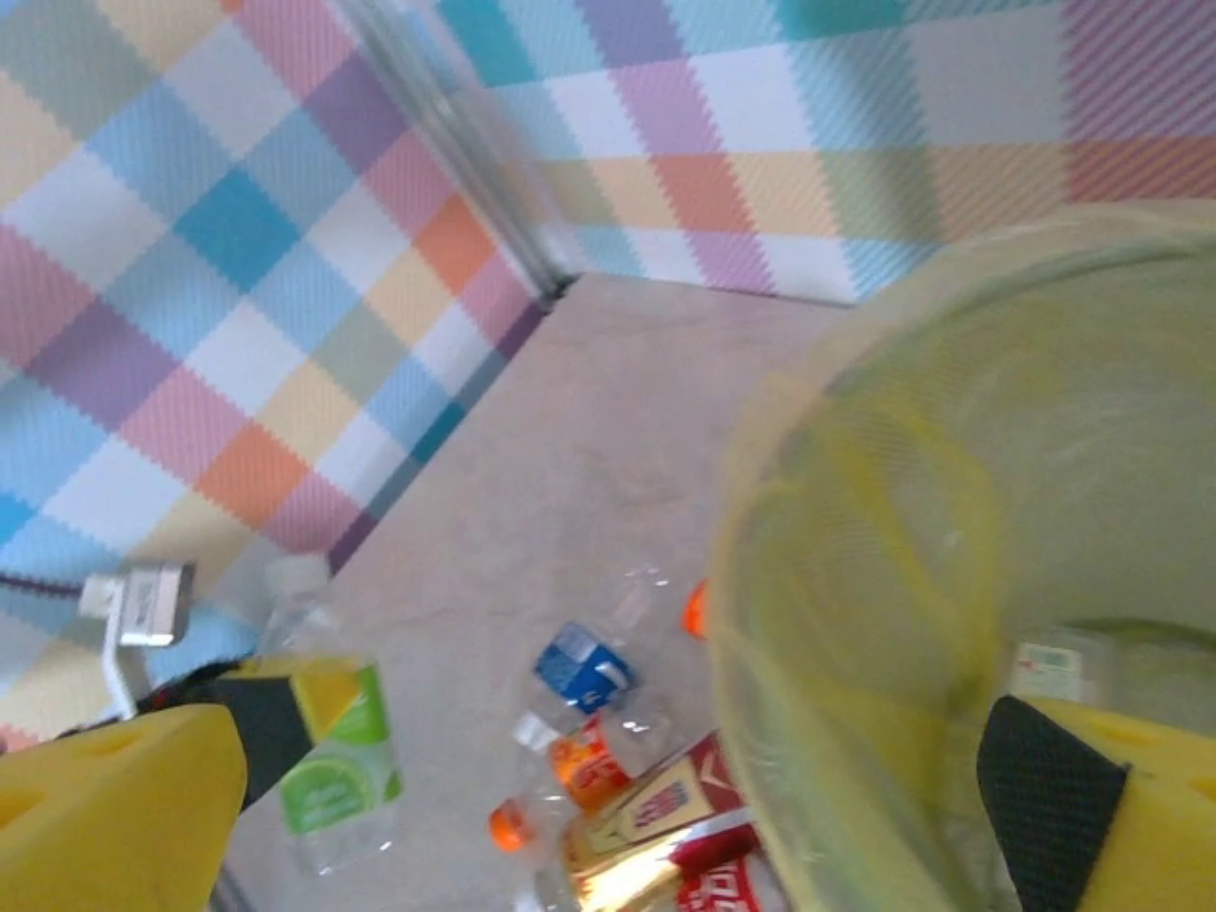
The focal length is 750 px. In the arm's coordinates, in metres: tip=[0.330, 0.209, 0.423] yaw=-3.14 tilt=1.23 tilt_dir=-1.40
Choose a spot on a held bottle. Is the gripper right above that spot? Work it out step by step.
Held bottle: pixel (344, 751)
Going straight down, the gripper lands: below the image
Error right in the image ≈ -0.237 m
Error up in the image ≈ 0.104 m
Image right, in the arm's axes = (cos(yaw), sin(yaw)) = (cos(-3.14), sin(-3.14)) = (-1.000, -0.002)
Image up, in the arm's axes = (-sin(yaw), cos(yaw)) = (0.002, -1.000)
Move = error right × image right + error up × image up = -0.237 × (-1.000, -0.002) + 0.104 × (0.002, -1.000) = (0.237, -0.104) m
Target = tip + move = (0.330, 0.209) + (0.237, -0.104) = (0.567, 0.105) m
Distance to move = √(0.237² + (-0.104)²) = 0.259 m
Lined up (within 0.02 m)? 0.259 ≥ 0.02, so no
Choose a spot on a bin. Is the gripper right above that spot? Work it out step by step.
Bin: pixel (855, 572)
Going straight down, the gripper lands: below the image
Error right in the image ≈ 0.023 m
Error up in the image ≈ 0.138 m
Image right, in the arm's axes = (cos(yaw), sin(yaw)) = (cos(-3.14), sin(-3.14)) = (-1.000, -0.002)
Image up, in the arm's axes = (-sin(yaw), cos(yaw)) = (0.002, -1.000)
Move = error right × image right + error up × image up = 0.023 × (-1.000, -0.002) + 0.138 × (0.002, -1.000) = (-0.023, -0.138) m
Target = tip + move = (0.330, 0.209) + (-0.023, -0.138) = (0.307, 0.071) m
Distance to move = √((-0.023)² + (-0.138)²) = 0.140 m
Lined up (within 0.02 m)? 0.140 ≥ 0.02, so no
